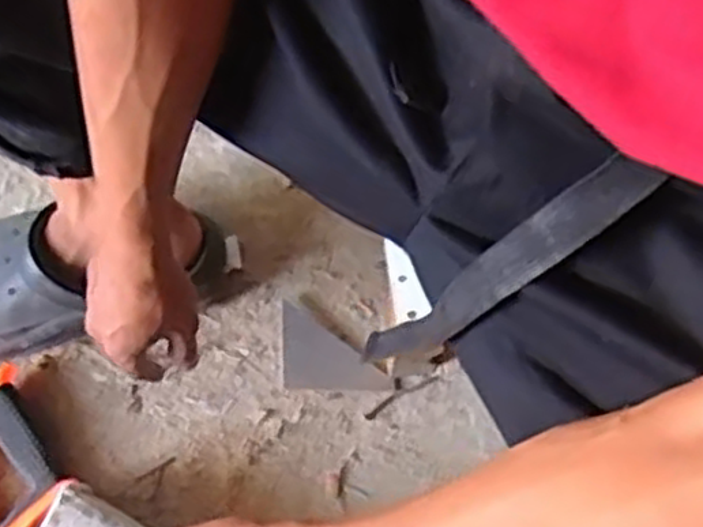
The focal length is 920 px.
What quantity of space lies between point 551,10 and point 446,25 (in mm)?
69

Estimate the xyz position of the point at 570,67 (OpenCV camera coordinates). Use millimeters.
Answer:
(84, -74, 365)

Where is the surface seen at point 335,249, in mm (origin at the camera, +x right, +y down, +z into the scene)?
(-15, -11, 834)

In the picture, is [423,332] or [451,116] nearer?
[451,116]

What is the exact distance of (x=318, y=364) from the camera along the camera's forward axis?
2.645 ft

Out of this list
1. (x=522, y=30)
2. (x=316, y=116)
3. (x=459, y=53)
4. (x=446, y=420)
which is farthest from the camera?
(x=446, y=420)

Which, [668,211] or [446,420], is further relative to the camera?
[446,420]

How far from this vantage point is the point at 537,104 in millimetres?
389

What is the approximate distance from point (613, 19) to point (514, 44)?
0.131 feet

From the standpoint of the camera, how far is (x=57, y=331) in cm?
77.3

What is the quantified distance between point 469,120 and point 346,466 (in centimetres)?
42.0

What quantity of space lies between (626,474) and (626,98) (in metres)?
0.14

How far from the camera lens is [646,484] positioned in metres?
0.33

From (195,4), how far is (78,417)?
0.46 metres

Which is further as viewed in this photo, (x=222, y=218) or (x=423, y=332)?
(x=222, y=218)

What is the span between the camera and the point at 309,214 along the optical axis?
845 millimetres

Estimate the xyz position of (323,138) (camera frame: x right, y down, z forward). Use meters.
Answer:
(-0.015, -0.066, 0.501)

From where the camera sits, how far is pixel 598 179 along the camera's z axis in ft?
1.30

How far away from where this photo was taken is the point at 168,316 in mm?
615

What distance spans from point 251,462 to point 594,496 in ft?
1.56

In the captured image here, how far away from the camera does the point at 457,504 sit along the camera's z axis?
398 millimetres

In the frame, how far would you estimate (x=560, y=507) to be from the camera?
1.158 feet

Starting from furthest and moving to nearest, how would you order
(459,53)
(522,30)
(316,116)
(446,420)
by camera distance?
(446,420), (316,116), (459,53), (522,30)
